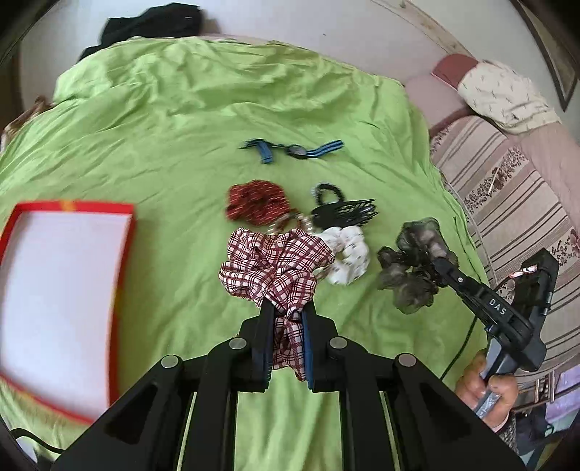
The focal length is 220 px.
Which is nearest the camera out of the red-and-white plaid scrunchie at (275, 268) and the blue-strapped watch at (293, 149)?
The red-and-white plaid scrunchie.
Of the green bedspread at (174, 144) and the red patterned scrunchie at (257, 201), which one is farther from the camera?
The green bedspread.
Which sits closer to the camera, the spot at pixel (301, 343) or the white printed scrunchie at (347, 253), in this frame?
The spot at pixel (301, 343).
